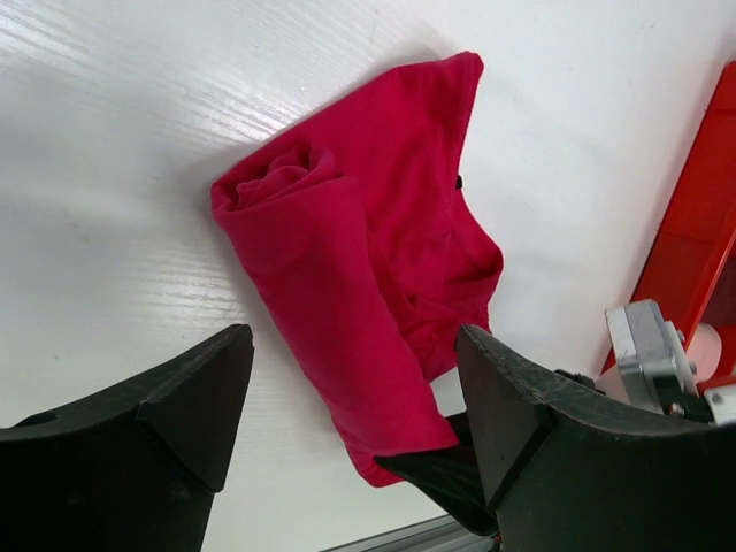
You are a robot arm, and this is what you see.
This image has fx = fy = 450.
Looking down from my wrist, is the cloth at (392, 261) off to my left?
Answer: no
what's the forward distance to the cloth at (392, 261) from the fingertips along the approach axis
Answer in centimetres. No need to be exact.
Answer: 11
